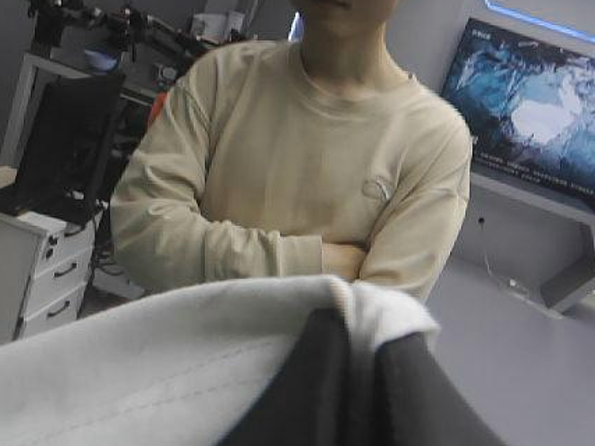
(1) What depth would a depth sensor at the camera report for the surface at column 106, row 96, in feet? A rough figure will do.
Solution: 8 feet.
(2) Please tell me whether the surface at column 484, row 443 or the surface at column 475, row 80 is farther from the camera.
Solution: The surface at column 475, row 80.
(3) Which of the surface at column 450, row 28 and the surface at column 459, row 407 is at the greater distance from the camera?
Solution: The surface at column 450, row 28.
